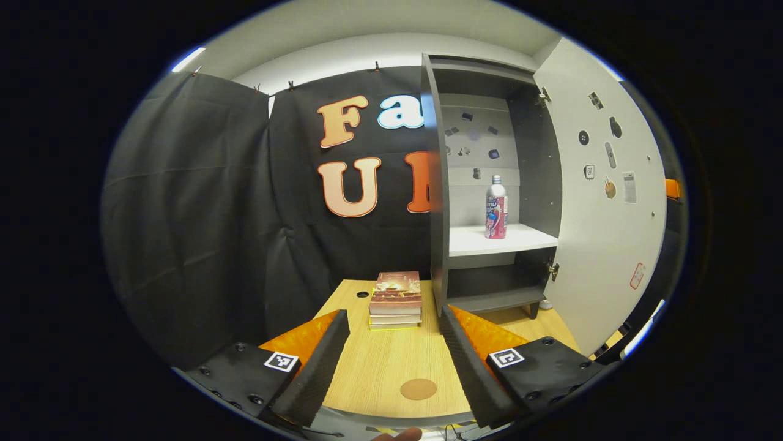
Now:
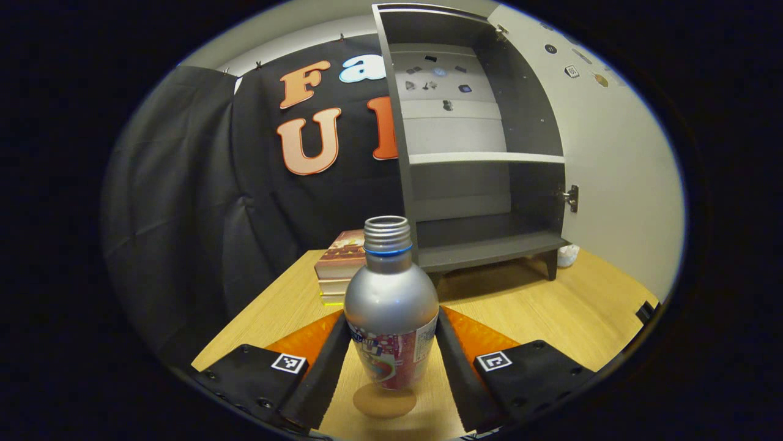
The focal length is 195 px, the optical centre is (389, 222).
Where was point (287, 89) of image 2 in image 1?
[326, 125]
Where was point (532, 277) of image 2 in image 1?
[519, 316]
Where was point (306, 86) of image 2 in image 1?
[345, 125]
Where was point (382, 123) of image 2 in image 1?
[417, 179]
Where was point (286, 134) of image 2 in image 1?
[327, 175]
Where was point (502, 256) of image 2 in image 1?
[499, 308]
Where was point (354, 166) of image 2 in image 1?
[389, 214]
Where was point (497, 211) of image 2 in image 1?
[503, 263]
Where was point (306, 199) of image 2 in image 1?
[344, 236]
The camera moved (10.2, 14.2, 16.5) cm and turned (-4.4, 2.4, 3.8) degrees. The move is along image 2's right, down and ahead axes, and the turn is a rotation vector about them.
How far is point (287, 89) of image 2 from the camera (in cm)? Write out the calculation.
Match in image 1: (326, 125)
Lens distortion: too large to triangulate
Depth ~ 64.6 cm
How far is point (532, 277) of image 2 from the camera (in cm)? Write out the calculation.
Match in image 1: (519, 316)
Lens distortion: too large to triangulate
Depth ~ 37.6 cm
